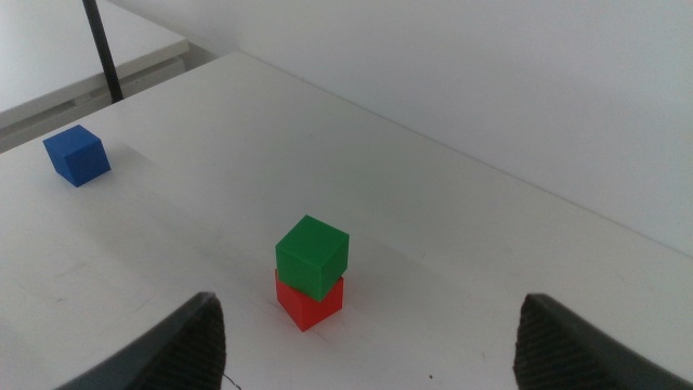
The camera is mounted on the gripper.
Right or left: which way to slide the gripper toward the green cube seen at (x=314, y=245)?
left
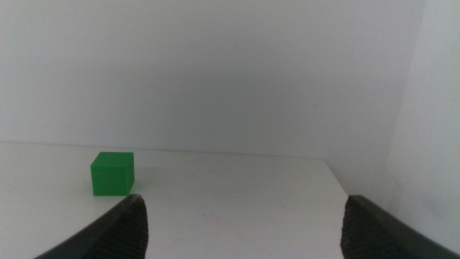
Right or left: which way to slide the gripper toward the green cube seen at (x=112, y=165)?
left
